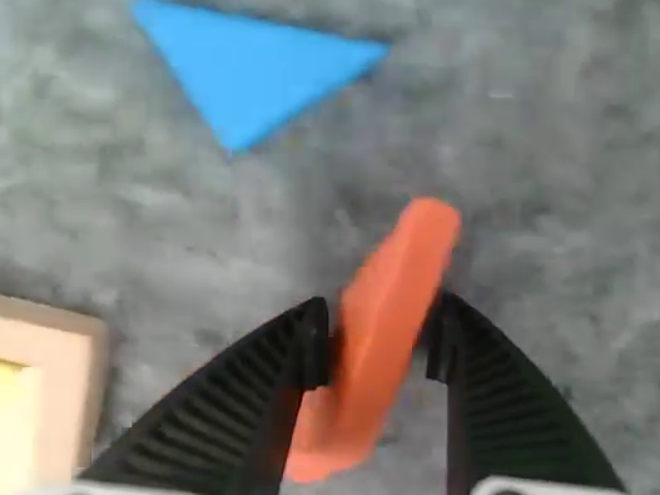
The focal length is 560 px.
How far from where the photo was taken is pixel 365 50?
3.93 inches

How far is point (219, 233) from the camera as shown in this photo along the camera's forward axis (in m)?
0.117

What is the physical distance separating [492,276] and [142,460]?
0.072m

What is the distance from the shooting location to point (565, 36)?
0.101 metres

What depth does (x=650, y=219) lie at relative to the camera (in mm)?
109

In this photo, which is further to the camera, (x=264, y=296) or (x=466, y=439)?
(x=264, y=296)

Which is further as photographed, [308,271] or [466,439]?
[308,271]

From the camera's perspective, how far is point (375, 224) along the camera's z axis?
114mm

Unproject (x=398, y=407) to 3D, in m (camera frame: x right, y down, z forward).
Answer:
(0.015, 0.035, 0.125)

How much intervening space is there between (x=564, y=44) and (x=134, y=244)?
0.093m

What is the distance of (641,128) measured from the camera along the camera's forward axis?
10.4 cm

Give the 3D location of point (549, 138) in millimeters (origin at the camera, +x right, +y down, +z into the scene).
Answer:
(42, -21, 106)

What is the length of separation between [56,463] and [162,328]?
3.6 cm

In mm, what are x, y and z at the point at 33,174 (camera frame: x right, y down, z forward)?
(-59, -14, 116)

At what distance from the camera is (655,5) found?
0.098 metres

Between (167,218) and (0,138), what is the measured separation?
0.035 metres

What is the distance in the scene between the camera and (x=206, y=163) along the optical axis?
11.2 centimetres

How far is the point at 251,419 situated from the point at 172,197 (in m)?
0.048

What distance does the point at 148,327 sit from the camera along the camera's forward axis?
12.4 cm

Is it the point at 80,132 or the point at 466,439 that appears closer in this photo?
the point at 466,439

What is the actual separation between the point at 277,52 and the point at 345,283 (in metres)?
0.048
